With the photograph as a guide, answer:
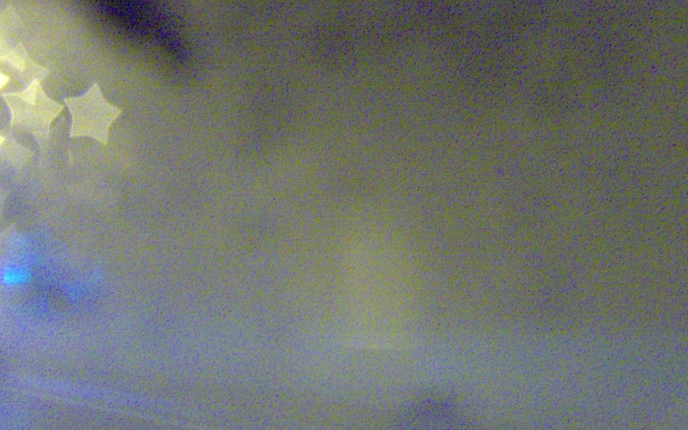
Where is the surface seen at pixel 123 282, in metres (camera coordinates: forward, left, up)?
(10.61, 3.19, -0.95)

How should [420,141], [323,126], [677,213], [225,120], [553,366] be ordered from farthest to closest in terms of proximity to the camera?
[225,120] > [323,126] > [420,141] > [553,366] > [677,213]

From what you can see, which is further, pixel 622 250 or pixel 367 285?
pixel 367 285

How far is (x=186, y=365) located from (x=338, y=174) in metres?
3.26

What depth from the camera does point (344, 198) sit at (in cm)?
822

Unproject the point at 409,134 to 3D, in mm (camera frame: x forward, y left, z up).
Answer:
(7623, -658, 784)

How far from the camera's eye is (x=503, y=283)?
6910mm

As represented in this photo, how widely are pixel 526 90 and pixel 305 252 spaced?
120 inches

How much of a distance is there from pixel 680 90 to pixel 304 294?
429 centimetres

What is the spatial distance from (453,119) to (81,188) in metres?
6.55

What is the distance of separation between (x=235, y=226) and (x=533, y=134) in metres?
3.99

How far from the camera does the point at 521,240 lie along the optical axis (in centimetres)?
686

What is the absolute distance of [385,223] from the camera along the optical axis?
7.91 metres

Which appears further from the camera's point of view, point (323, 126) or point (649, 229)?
point (323, 126)

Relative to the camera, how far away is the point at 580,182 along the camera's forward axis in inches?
257

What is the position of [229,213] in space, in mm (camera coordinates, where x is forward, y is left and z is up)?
(9351, 1445, 16)

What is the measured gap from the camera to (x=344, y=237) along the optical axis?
8.19m

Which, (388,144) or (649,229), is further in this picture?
(388,144)

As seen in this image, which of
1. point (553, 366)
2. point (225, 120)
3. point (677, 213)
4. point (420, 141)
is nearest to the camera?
point (677, 213)

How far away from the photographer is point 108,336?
1065 cm

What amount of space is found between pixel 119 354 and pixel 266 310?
2910 millimetres

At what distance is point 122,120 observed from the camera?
34.6ft

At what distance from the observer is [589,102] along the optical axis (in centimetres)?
647
